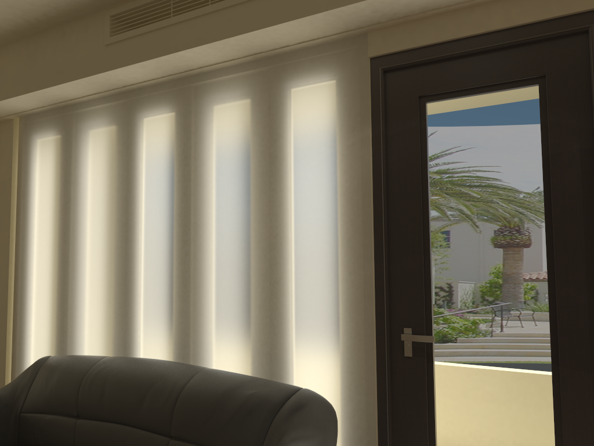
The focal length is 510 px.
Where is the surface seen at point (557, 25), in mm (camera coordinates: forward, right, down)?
(2152, 1088, -826)

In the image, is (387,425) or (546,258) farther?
(387,425)

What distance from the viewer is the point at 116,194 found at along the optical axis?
3.38 meters

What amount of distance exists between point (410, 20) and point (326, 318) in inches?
58.9

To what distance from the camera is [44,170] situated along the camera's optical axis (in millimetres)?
3768

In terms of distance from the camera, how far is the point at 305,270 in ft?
8.69

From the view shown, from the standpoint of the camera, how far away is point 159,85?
3.24 m

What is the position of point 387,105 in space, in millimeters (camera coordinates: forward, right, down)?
(2526, 443, -577)

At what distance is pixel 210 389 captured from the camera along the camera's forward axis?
247 centimetres

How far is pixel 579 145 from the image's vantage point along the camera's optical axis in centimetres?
210

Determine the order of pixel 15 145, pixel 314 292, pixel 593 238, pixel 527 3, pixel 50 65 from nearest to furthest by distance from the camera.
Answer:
pixel 593 238 < pixel 527 3 < pixel 314 292 < pixel 50 65 < pixel 15 145

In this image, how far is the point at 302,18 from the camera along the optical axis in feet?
7.94

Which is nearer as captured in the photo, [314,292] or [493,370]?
[493,370]

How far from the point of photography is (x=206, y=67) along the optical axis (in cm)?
301

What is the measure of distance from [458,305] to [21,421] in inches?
101

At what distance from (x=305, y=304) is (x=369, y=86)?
114 centimetres

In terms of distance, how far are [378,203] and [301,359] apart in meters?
0.88

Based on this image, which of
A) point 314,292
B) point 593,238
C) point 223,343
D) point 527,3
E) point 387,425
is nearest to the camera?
point 593,238

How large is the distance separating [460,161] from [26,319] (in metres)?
3.22

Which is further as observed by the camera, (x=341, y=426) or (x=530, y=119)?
(x=341, y=426)

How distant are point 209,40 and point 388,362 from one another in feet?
6.10

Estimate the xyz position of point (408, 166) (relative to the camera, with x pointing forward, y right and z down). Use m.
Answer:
(2.45, 0.53, -0.27)

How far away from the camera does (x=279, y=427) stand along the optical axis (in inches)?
88.9
